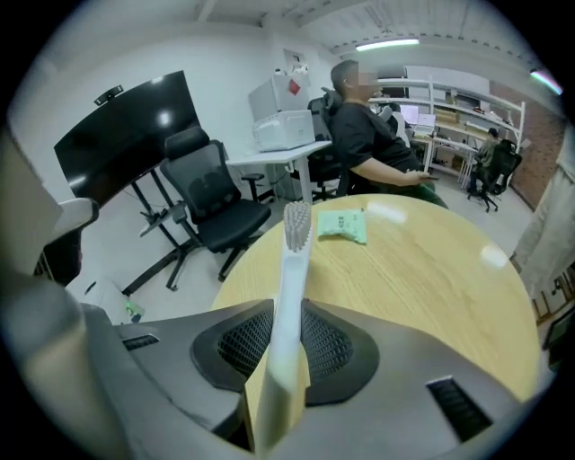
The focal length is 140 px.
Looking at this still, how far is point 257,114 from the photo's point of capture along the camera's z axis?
1.712 m

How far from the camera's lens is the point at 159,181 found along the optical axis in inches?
45.00

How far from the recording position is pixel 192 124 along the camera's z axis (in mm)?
985

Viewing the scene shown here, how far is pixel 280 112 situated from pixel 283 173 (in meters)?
1.281

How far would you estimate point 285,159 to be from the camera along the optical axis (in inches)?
30.76

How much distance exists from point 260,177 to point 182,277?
4.986 ft

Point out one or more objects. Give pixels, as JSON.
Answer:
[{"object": "white toothbrush", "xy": [289, 278]}]

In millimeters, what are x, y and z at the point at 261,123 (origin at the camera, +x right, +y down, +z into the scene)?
(-162, -978, 1013)

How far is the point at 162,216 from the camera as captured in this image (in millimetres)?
1127

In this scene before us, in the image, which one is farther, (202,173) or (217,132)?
(217,132)

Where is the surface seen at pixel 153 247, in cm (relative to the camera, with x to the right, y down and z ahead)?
(-184.9, 20.1, 155.9)

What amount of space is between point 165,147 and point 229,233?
940 mm

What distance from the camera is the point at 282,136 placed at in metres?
0.948

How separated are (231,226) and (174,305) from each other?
1.141m

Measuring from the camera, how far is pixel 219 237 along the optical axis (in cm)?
95.0

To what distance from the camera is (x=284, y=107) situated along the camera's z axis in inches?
55.41

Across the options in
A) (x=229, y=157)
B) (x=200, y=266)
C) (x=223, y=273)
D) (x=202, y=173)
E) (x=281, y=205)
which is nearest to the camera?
(x=202, y=173)

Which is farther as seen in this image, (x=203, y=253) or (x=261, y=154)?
(x=203, y=253)
